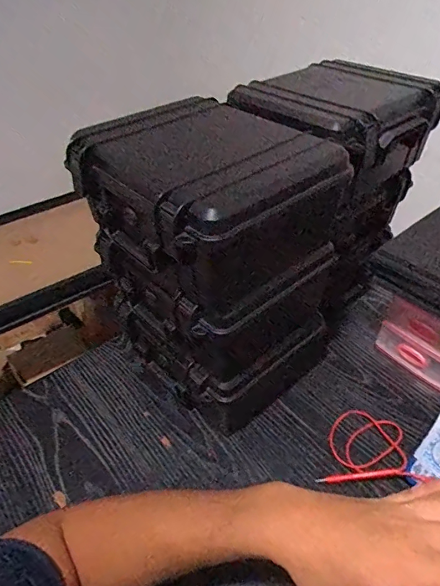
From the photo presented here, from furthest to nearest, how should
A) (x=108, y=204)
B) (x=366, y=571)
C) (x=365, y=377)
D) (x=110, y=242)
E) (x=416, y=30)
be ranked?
(x=416, y=30), (x=365, y=377), (x=110, y=242), (x=108, y=204), (x=366, y=571)

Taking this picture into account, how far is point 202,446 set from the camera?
60.4 centimetres

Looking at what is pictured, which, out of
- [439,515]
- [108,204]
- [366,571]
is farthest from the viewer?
[108,204]

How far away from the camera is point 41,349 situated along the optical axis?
1.015 metres

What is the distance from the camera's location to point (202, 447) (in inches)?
23.77

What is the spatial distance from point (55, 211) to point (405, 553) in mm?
876

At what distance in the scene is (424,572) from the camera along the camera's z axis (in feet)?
0.941

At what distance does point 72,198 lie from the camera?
3.148ft

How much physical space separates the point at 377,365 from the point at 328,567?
0.451 m

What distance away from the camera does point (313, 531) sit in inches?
11.79

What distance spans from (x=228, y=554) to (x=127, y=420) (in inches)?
14.21

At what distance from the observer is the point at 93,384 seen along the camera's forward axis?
68.0cm

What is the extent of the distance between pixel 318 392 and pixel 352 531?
361mm

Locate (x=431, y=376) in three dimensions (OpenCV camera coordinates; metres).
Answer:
(0.354, 0.140, 0.704)

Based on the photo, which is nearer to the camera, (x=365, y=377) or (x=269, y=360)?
(x=269, y=360)

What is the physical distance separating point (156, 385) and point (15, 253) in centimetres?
45.1

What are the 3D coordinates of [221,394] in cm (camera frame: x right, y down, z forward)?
(0.2, 13.3, 54.8)

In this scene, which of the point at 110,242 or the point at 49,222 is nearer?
the point at 110,242

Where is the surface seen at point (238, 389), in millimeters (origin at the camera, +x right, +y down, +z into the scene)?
(24, 127, 553)

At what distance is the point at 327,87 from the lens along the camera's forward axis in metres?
0.630

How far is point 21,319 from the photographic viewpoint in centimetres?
70.8

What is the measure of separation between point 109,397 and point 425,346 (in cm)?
50.4

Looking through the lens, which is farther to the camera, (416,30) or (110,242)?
(416,30)
